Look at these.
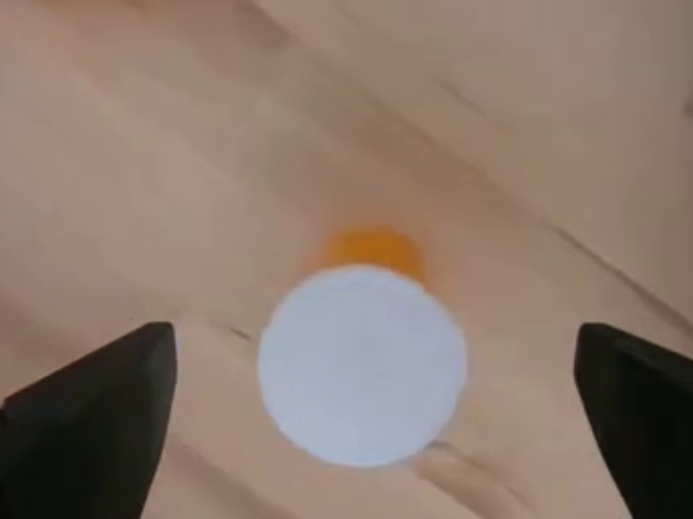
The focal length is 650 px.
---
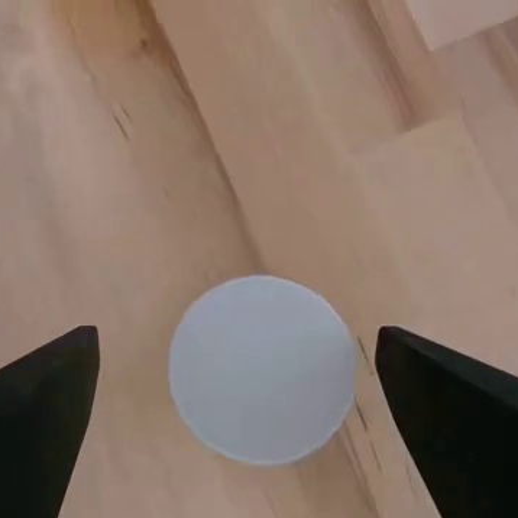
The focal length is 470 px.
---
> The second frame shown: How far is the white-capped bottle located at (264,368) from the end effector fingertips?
The distance from the fingertips to the white-capped bottle located at (264,368) is 8 millimeters.
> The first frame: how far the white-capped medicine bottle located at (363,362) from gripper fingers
Distance from the fingertips to the white-capped medicine bottle located at (363,362): 31 millimeters.
